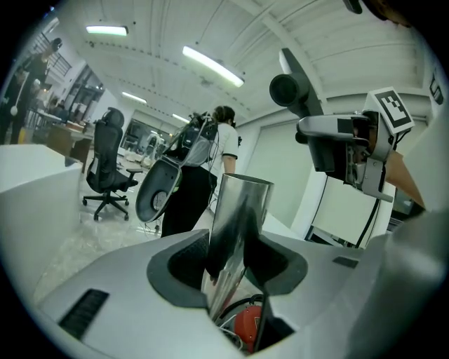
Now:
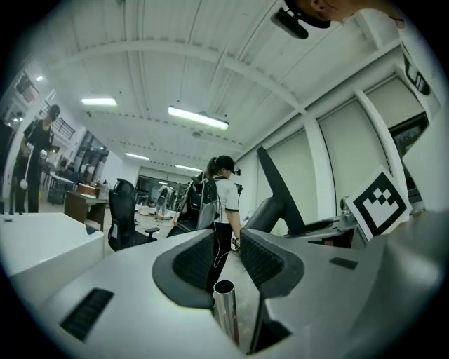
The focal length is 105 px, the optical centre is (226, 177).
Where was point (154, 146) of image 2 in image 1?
[155, 88]
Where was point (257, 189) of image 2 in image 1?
[250, 160]
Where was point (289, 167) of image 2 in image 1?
[289, 147]
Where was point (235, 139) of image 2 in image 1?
[244, 102]
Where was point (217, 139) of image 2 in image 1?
[226, 96]
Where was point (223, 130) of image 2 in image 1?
[235, 88]
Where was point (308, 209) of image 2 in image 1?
[293, 192]
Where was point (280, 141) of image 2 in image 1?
[289, 121]
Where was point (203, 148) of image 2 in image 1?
[207, 102]
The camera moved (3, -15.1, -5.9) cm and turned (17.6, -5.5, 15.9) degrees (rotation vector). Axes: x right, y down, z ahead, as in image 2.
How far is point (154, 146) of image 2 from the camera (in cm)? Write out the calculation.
Match in image 1: (155, 88)
Lens distortion: too large to triangulate
Estimated depth ≈ 355.6 cm
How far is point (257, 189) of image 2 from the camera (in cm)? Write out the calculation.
Match in image 1: (250, 160)
Lens distortion: small
Without the rotation = (250, 160) rotated by (-17.6, 5.5, -15.9) degrees = (259, 185)
Disparity in y = 185 − 189 = -4 px, too small to triangulate
Estimated depth ≈ 273.3 cm
